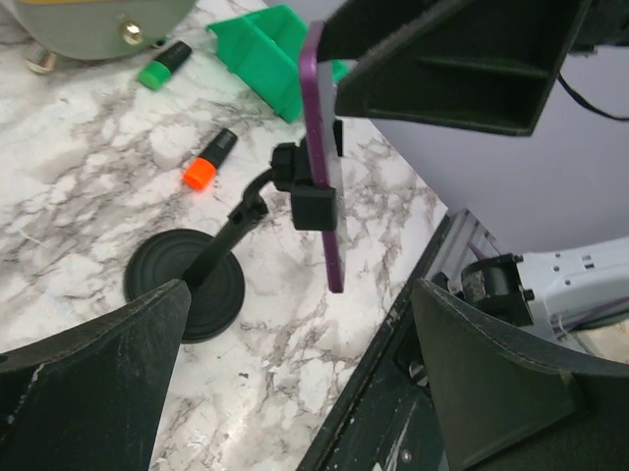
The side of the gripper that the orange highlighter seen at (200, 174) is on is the left.
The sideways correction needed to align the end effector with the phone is 0.7 centimeters to the right.
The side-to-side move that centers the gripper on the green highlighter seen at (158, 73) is 18.2 centimeters to the left.
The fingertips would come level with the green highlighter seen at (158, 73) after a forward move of 36.4 centimeters.
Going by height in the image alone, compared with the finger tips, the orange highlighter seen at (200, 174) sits higher.
